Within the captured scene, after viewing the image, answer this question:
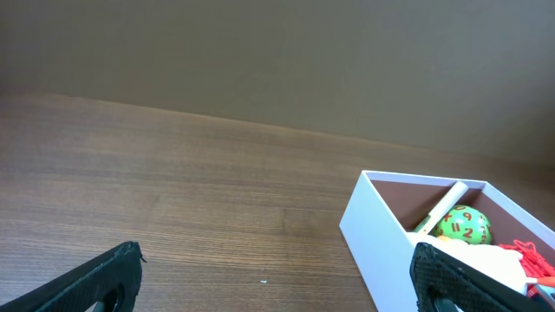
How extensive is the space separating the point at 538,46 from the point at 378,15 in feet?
1.188

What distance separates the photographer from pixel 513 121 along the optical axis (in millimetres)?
679

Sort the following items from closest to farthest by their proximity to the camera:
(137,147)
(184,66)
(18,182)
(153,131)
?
(18,182), (137,147), (153,131), (184,66)

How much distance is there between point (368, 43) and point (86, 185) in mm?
534

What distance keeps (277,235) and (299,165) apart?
0.582 ft

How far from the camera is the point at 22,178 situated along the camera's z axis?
0.339 metres

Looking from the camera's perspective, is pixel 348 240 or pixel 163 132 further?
pixel 163 132

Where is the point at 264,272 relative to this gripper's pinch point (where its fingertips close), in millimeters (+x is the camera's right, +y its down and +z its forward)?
(-14, 88, 199)

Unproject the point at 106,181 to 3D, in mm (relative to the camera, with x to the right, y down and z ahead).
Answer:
(-225, 32, 365)

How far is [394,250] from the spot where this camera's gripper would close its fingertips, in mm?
206

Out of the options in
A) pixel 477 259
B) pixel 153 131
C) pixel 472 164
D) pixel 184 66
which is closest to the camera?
pixel 477 259

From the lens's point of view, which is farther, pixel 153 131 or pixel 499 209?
pixel 153 131

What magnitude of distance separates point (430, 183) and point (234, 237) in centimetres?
25.7

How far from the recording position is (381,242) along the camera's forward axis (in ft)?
0.923

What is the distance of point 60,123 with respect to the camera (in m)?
0.462

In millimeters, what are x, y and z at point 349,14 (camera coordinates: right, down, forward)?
(132, -267, 523)

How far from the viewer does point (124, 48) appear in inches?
20.66

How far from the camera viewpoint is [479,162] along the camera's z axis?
2.268 feet

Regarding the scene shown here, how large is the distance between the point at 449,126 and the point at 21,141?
0.828 m

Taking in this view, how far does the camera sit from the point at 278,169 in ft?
1.559

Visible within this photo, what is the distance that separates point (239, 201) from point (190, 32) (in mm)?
340

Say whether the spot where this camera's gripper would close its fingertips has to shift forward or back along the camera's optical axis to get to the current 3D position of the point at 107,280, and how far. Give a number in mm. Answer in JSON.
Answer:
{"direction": "back", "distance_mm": 18}

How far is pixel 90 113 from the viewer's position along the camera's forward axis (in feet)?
1.677

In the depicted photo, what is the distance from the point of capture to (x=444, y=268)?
0.076 metres

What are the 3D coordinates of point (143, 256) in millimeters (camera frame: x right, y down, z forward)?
(-135, 101, 280)

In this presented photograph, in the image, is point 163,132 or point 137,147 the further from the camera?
point 163,132

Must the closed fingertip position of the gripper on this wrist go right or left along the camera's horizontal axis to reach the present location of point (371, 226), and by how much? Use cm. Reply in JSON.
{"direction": "right", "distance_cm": 10.1}
